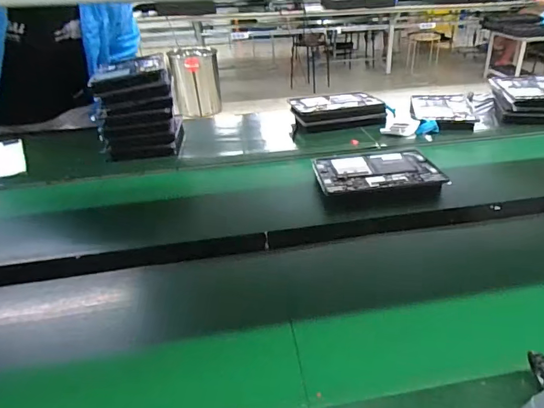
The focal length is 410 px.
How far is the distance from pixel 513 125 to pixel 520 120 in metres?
0.02

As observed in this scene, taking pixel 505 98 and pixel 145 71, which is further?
pixel 505 98

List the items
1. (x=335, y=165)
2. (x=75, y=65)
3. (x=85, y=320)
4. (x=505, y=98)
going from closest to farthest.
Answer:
(x=85, y=320) < (x=335, y=165) < (x=505, y=98) < (x=75, y=65)

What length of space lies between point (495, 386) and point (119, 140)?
2.922ft

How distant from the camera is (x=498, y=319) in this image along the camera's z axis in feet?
1.84

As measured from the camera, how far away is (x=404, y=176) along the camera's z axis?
2.706ft

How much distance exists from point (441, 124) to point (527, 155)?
273mm

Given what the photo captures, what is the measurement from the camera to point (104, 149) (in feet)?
3.26

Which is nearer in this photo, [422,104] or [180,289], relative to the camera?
[180,289]

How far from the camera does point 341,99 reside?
119.7 centimetres

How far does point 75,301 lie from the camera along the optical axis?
0.62m

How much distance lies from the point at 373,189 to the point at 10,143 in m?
0.93

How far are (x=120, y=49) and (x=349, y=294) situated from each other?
37.94 inches

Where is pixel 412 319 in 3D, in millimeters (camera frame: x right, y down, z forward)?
(205, 168, 575)

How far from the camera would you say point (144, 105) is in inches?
39.10

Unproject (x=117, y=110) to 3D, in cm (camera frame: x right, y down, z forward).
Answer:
(-35.8, -21.9, 98.4)

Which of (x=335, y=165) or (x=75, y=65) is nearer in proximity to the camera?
(x=335, y=165)

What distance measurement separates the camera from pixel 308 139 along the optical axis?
111.8 centimetres

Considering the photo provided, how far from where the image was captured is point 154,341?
0.77 metres

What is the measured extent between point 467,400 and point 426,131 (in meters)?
0.77

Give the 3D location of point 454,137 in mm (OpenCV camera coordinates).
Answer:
(500, -182, 1076)

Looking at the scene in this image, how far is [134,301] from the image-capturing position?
71.1cm

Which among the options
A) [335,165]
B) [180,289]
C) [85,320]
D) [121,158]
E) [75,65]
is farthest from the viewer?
[75,65]
